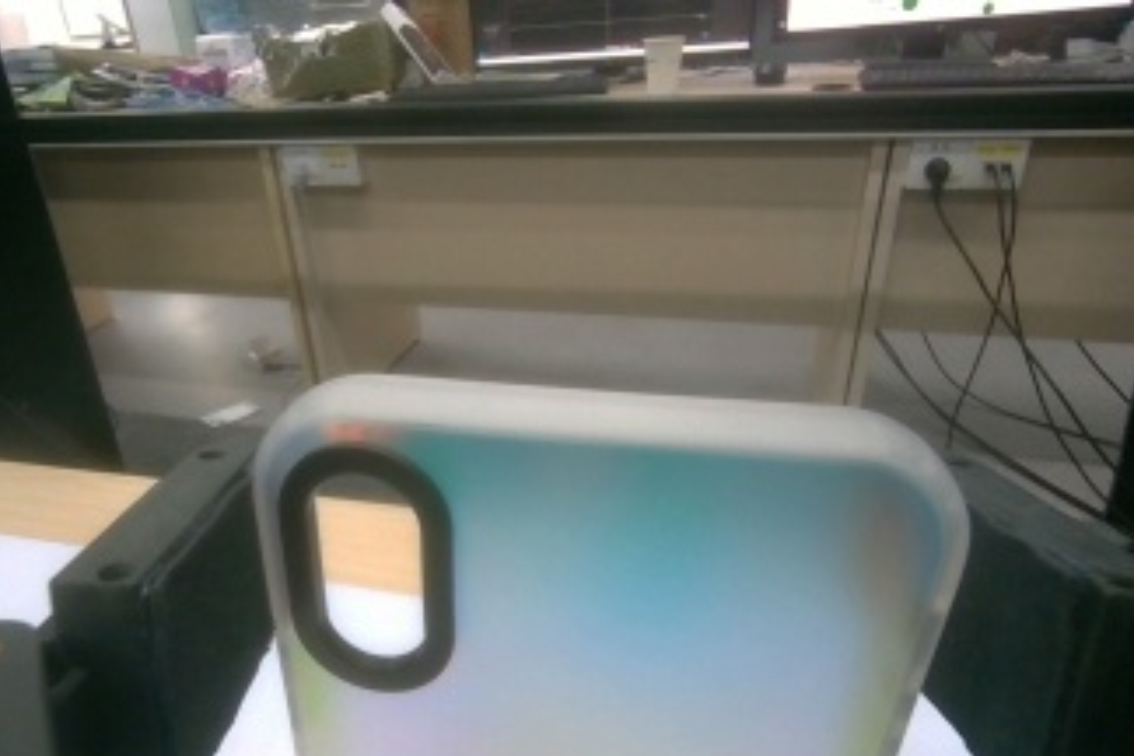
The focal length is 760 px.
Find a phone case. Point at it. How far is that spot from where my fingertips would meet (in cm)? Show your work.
Where the fingertips would meet: at (560, 465), depth ~ 11.2 cm
Phone case: at (694, 551), depth ~ 7.2 cm
Ahead = object depth - fingertip depth = 7.2 - 11.2 = -4.0 cm
Right of the fingertips ~ 1.0 cm
Down from the fingertips ~ 0.6 cm
Distance = sqrt(ahead**2 + right**2 + down**2) = sqrt((-4.0)**2 + 1.0**2 + 0.6**2) = 4.2 cm
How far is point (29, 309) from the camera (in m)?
1.314
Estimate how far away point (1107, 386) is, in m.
1.643
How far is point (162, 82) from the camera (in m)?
1.756
